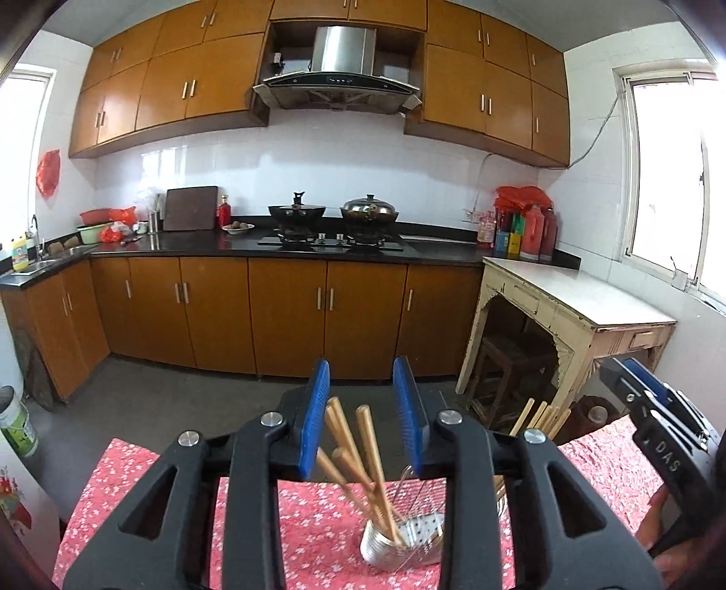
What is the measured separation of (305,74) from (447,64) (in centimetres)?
80.0

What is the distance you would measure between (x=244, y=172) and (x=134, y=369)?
1470 mm

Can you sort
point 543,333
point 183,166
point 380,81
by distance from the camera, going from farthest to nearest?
point 183,166 > point 543,333 > point 380,81

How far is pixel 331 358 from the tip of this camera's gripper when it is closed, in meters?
1.38

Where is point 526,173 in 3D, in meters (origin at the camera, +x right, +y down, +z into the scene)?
(1.272, -0.942, 1.758)

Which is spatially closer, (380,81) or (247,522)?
(247,522)

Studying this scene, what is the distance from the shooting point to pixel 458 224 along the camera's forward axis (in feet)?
6.07

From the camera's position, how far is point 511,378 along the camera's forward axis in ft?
3.46

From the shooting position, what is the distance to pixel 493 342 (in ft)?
3.95

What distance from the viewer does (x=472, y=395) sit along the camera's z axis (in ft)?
4.41

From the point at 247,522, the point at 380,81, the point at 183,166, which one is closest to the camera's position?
the point at 247,522

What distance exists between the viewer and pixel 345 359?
147.0cm

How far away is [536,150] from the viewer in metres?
1.35

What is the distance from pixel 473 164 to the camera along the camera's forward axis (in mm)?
1710

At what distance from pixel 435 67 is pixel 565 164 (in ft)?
3.57

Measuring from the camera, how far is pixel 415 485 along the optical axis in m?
0.36

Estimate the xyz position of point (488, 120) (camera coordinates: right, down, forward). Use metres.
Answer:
(0.724, -1.005, 1.267)

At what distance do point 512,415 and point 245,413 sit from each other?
1.35 metres

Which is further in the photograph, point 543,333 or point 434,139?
point 434,139

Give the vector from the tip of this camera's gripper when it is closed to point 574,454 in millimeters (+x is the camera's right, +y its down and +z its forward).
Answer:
(439, 297, 251)

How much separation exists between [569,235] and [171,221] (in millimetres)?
2706

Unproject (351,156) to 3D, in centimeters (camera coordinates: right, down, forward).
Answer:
(-7.2, -87.8, 163.0)

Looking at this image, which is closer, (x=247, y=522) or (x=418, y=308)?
(x=247, y=522)

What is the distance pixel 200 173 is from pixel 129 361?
1358 mm

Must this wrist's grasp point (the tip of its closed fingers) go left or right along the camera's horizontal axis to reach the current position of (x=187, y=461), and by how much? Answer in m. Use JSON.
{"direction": "left", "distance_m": 0.050}

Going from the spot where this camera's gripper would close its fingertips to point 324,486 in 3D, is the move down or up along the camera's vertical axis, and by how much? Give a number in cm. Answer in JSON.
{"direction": "down", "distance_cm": 25.6}

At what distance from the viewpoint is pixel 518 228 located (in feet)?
5.50
